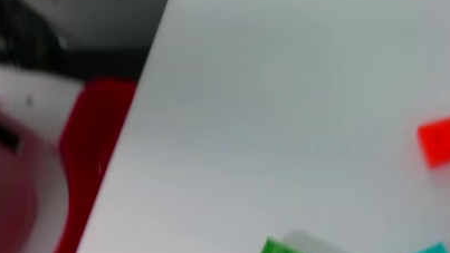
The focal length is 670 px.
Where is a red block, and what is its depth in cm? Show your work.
Location: (439, 137)
Endpoints: (435, 121), (449, 161)
Apparent span = sqrt((449 - 435)^2 + (161 - 121)^2) = 42 px
Real span: about 1.6 cm
Distance = focal length * real span / apparent span = 670 * 1.6 / 42 = 25.5 cm
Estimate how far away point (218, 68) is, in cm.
30.1
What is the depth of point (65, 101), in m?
0.87
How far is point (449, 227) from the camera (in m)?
0.26
